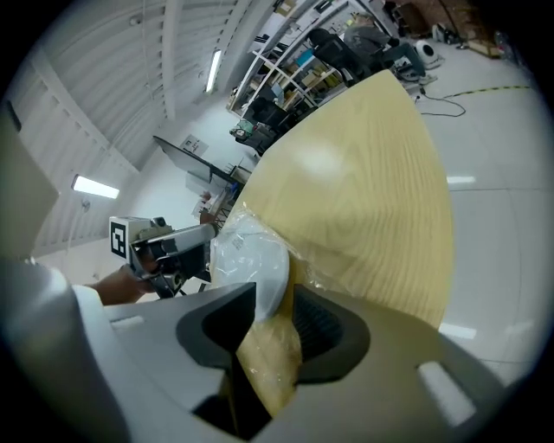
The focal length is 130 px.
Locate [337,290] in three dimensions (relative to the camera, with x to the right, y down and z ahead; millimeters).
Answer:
(48, 56, 89)

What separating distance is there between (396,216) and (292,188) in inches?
6.61

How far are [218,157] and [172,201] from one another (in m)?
1.51

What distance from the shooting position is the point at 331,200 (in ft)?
0.46

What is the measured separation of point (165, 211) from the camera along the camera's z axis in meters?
2.45

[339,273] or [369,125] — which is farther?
[369,125]

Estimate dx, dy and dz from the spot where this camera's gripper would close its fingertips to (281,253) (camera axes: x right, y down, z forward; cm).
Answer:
(1.4, -1.3, 4.3)

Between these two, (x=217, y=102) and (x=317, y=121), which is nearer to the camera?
(x=317, y=121)

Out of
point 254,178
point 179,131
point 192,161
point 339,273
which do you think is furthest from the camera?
point 179,131

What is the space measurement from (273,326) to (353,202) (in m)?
0.15

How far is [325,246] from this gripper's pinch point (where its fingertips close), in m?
0.06

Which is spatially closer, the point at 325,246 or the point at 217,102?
the point at 325,246

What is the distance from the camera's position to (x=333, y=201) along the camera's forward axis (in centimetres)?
13.7

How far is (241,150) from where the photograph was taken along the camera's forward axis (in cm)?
326.4

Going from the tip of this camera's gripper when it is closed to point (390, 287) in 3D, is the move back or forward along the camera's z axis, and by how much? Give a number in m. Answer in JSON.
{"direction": "back", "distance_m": 0.046}

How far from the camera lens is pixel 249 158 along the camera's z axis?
3386mm

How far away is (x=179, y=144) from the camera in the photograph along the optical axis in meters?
2.43

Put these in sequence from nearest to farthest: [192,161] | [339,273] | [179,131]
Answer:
[339,273], [192,161], [179,131]

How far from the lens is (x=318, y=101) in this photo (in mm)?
2171

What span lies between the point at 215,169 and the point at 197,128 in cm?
218.8

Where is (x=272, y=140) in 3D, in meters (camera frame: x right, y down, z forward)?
(-0.063, -1.430, 2.168)

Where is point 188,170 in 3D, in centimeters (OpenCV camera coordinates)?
(-138.9, -78.4, 178.6)

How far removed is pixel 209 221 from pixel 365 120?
131.2cm

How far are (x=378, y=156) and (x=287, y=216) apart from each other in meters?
0.14

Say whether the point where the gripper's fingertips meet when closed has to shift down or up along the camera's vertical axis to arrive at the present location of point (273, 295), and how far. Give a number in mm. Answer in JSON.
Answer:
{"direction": "down", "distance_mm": 28}

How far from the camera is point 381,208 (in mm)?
90

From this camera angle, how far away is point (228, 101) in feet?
9.85
